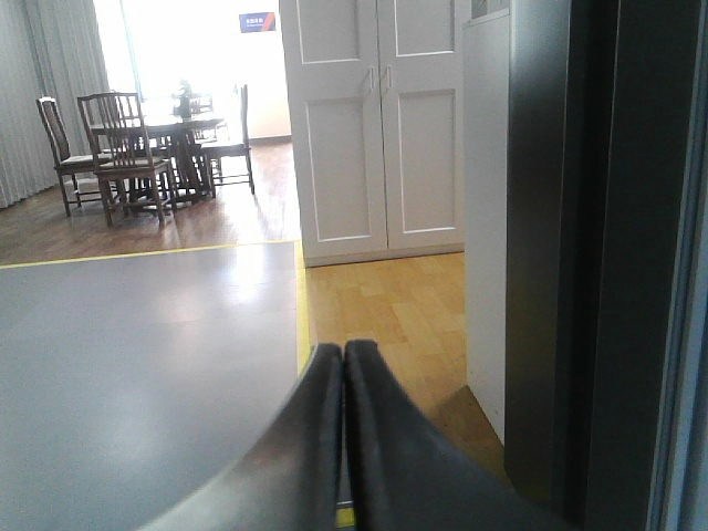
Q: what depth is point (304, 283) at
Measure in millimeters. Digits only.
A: 2643
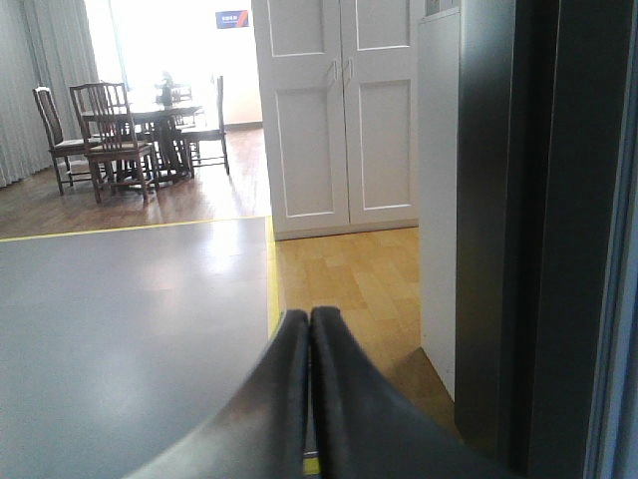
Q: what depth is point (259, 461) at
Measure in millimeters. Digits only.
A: 65
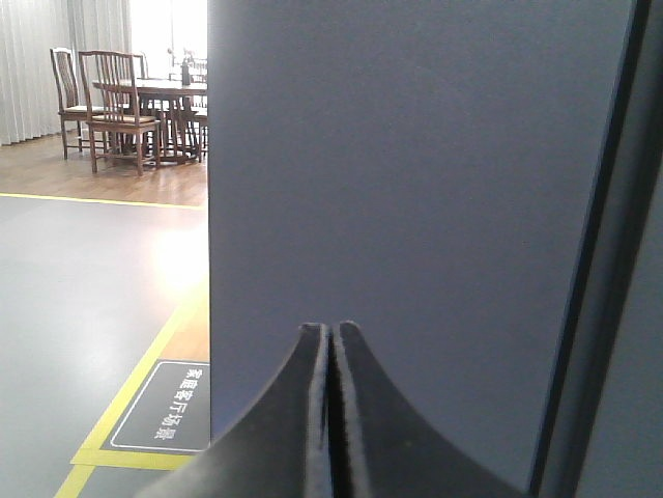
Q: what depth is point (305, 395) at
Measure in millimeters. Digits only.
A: 85
